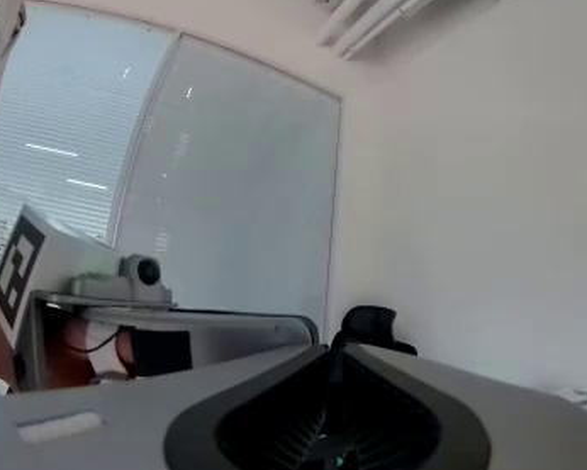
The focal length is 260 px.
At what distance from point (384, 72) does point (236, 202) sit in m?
1.62

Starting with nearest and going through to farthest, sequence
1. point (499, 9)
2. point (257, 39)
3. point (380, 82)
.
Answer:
point (499, 9) < point (257, 39) < point (380, 82)

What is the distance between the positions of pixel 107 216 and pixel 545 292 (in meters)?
1.94

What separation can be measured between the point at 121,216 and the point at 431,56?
6.849ft

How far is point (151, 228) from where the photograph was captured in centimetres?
118.7

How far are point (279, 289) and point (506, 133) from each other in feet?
4.74

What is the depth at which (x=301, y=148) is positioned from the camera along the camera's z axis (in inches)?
61.12

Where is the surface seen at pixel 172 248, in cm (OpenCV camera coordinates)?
(-59.5, 6.9, 122.3)

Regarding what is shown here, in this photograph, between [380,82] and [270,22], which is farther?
[380,82]

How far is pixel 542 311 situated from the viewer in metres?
0.72

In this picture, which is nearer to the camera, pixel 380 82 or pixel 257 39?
pixel 257 39

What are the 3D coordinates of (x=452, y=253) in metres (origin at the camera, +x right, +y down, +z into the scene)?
(0.805, 0.104, 1.153)

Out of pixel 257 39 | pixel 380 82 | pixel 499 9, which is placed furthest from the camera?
pixel 380 82

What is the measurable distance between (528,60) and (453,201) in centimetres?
84.7

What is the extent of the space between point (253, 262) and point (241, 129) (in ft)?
2.46

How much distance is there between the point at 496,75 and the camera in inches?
37.12

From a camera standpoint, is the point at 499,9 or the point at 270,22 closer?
the point at 499,9

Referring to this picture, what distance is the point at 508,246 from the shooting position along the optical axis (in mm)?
890

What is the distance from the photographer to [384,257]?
1599 millimetres

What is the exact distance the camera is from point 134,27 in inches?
45.62

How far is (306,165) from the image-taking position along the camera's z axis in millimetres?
1561

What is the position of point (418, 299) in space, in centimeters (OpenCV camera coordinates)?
(69.3, 37.4, 131.5)

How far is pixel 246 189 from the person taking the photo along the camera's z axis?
4.577 feet
